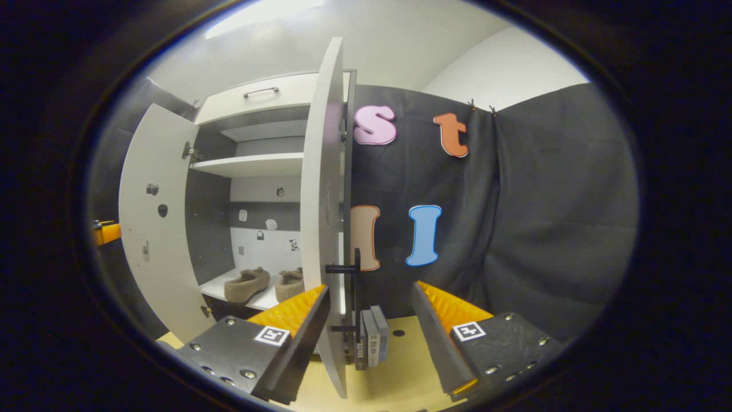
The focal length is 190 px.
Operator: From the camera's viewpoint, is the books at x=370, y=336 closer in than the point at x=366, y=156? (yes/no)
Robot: yes
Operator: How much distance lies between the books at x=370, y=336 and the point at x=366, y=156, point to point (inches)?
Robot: 28.5 inches
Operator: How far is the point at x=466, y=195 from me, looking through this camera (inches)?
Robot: 29.6 inches
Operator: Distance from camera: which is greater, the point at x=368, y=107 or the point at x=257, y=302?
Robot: the point at x=368, y=107
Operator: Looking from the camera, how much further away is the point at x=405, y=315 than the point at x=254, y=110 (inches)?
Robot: 17.0 inches
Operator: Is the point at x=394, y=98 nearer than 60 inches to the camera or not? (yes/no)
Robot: yes
